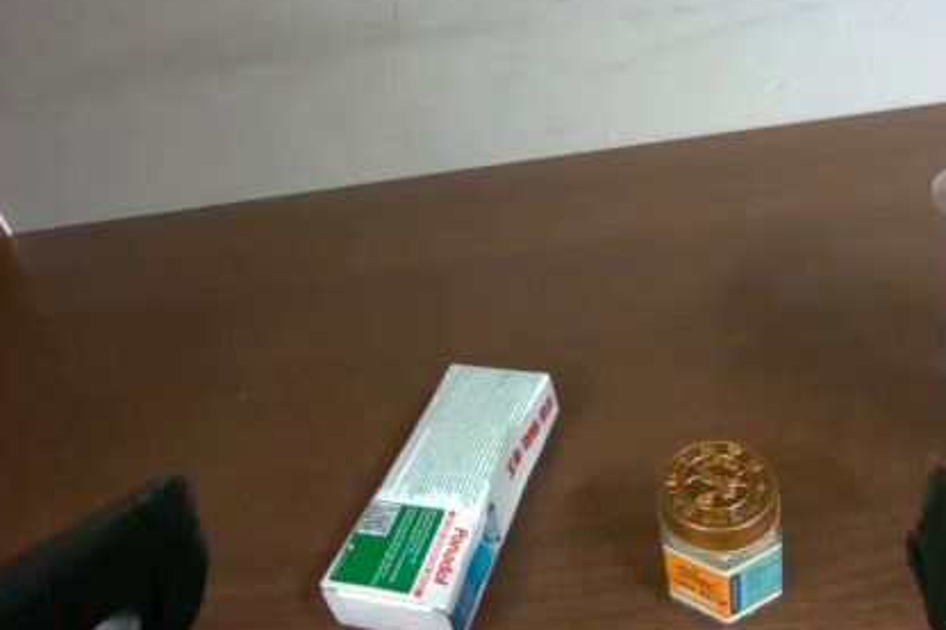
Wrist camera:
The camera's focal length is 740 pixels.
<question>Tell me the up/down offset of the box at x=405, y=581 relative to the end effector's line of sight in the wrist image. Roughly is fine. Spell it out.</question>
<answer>Six inches down.</answer>
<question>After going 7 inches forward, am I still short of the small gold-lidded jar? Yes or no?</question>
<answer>No.</answer>
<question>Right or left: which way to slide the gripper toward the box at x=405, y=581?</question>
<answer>Left.</answer>
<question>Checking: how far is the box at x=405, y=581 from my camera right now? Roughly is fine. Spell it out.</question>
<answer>Ten inches.</answer>
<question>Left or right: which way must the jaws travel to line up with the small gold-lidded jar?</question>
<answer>Right.</answer>
